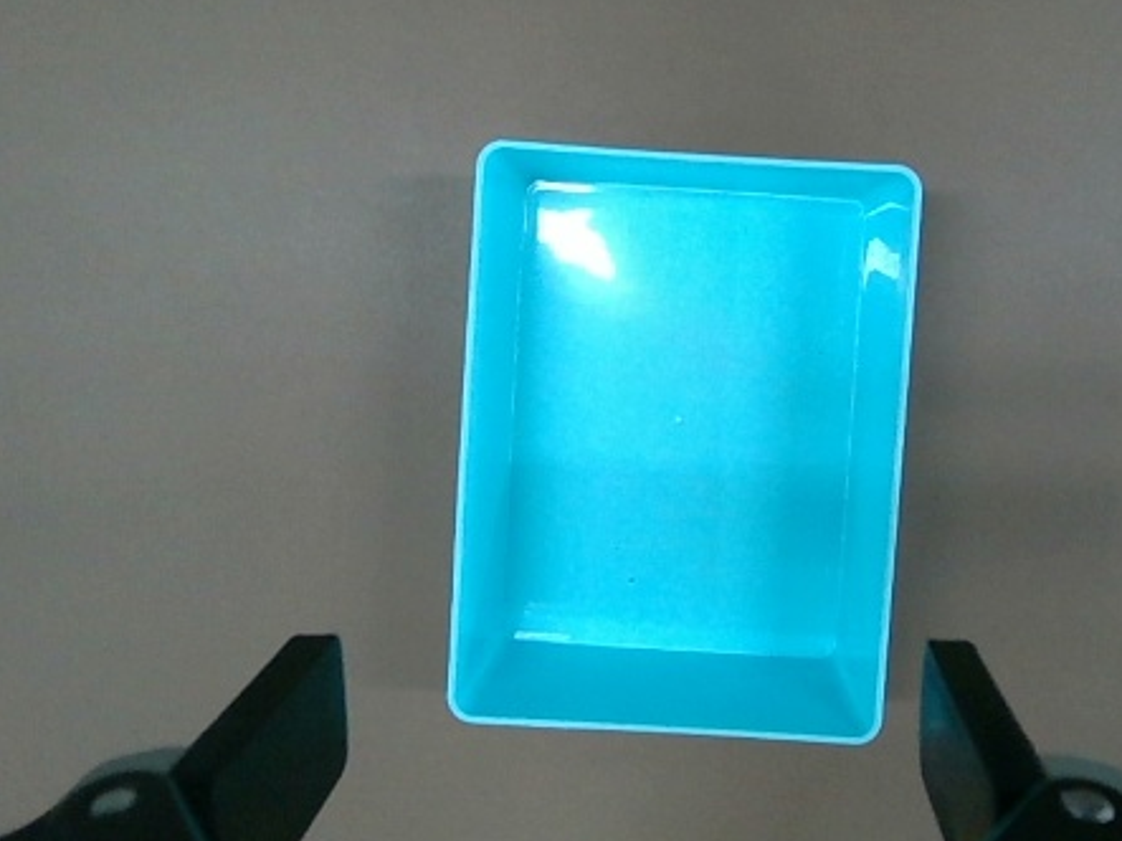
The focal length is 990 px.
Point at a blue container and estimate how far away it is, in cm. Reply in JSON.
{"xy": [690, 325], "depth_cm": 63.7}
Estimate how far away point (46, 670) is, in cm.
63.7
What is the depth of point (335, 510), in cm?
63.7
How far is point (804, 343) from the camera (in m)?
0.639
